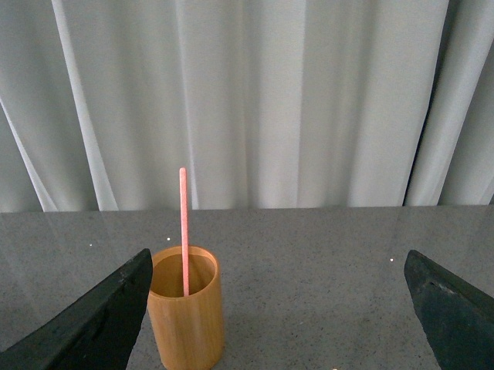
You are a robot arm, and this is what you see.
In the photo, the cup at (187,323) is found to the left of the gripper.
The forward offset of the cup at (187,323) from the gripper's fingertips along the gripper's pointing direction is 11.7 cm.
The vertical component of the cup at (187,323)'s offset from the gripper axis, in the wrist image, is 19.4 cm down.
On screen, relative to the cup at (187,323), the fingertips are higher.
